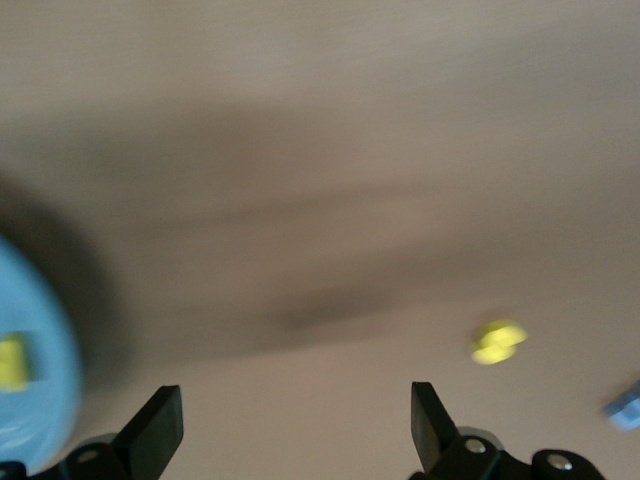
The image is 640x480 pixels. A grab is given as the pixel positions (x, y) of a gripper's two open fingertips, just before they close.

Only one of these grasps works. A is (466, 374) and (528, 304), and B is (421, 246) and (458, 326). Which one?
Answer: A

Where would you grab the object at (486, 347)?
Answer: [[476, 318], [512, 359]]

